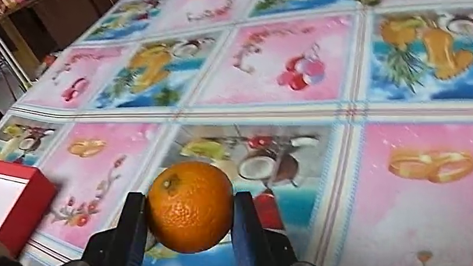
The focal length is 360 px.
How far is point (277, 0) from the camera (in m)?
0.400
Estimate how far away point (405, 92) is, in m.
0.213
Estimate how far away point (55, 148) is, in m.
0.362
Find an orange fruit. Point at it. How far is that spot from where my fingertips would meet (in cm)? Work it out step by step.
Where the fingertips would meet: pixel (189, 212), depth ~ 12.9 cm
Orange fruit: pixel (191, 196), depth ~ 11.0 cm
Forward = object depth - fingertip depth = 11.0 - 12.9 = -1.9 cm
Right of the fingertips ~ 0.1 cm
Down from the fingertips ~ -1.1 cm
Distance = sqrt(forward**2 + right**2 + down**2) = sqrt((-1.9)**2 + 0.1**2 + (-1.1)**2) = 2.2 cm
